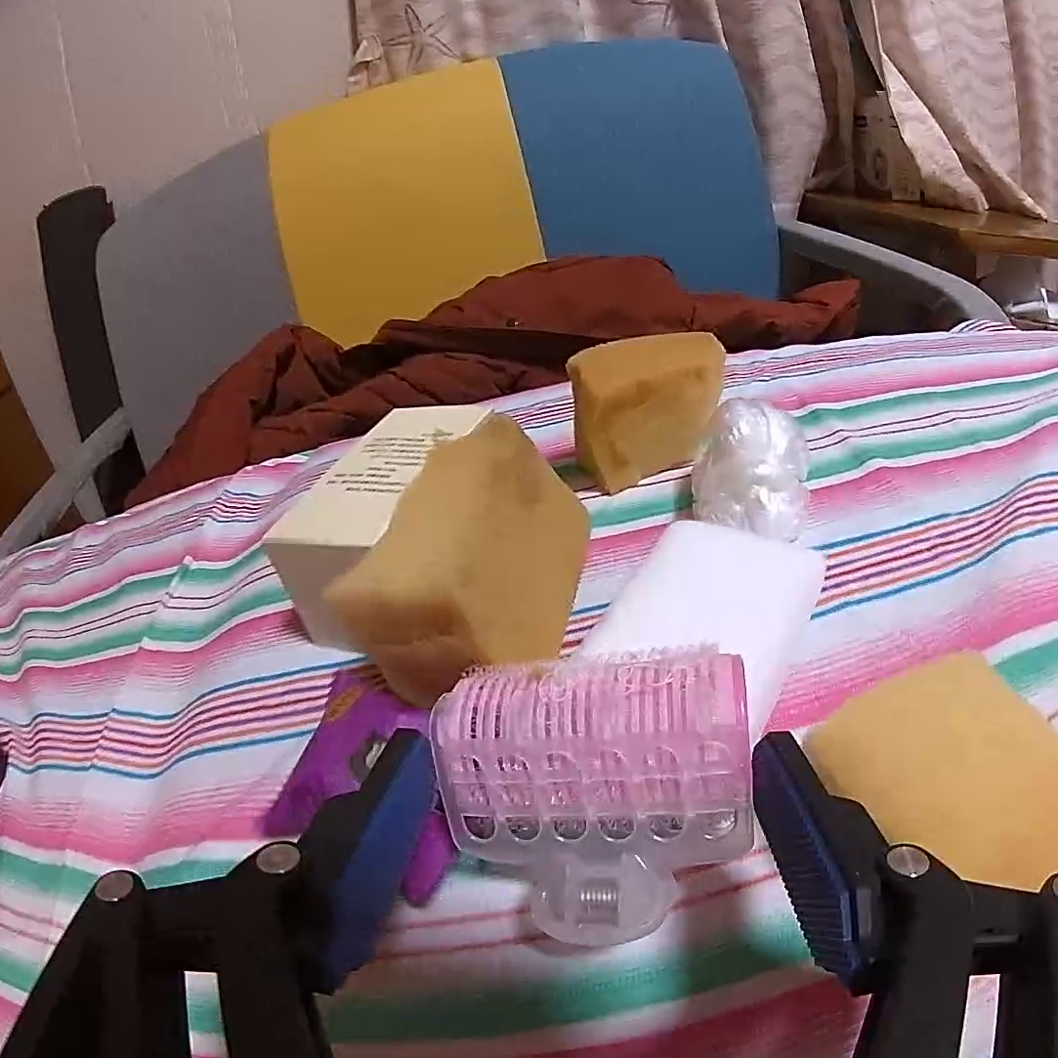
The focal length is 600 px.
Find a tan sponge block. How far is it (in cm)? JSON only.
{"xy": [645, 396], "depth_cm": 23.7}
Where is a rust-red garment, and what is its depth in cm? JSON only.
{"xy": [298, 391], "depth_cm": 49.9}
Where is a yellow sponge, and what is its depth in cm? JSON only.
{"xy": [954, 766], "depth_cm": 10.6}
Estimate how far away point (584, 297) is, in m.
0.455
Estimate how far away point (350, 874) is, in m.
0.072
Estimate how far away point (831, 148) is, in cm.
89.4
